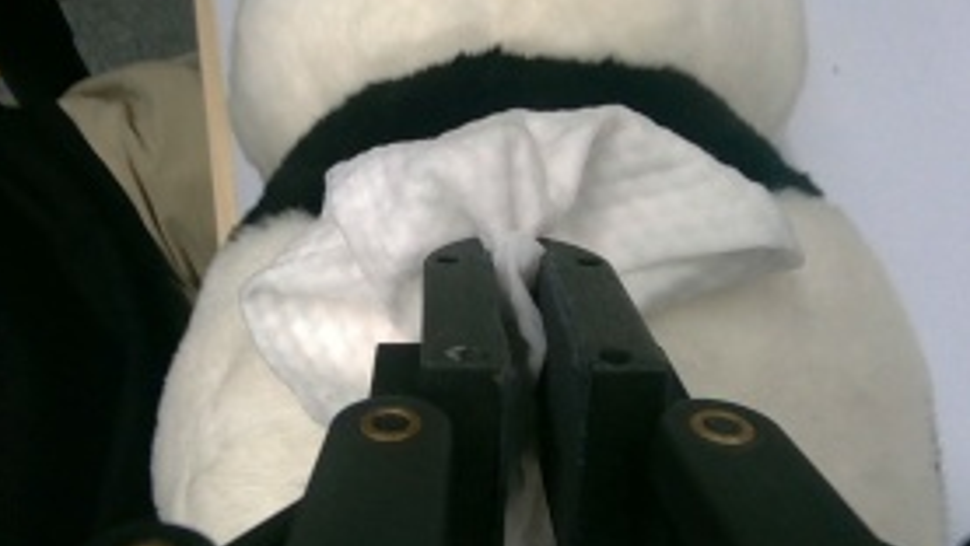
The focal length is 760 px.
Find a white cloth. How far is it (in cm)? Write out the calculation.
Location: (586, 180)
Edge pixels: (247, 315), (739, 175)
Size in the image = sqrt((739 - 247)^2 + (315 - 175)^2) = 512 px
True size: about 8.0 cm
Depth = focal length * true size / size in the image = 760 * 8.0 / 512 = 11.9 cm
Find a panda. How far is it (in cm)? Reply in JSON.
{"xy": [523, 8], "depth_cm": 15.6}
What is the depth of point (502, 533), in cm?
7.7
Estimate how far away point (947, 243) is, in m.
0.230
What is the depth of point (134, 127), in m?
0.386
